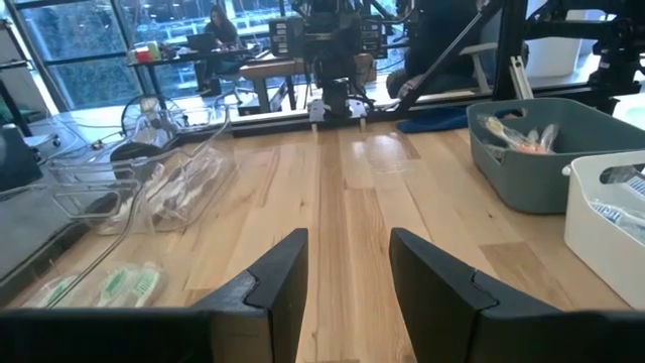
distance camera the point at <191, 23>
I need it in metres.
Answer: 4.23 m
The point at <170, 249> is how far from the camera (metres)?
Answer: 0.39 m
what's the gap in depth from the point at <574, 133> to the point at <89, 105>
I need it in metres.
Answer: 4.21 m
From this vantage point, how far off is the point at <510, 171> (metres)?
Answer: 0.35 m
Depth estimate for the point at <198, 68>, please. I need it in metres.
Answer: 4.28 m
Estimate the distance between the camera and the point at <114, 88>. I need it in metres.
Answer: 4.57 m
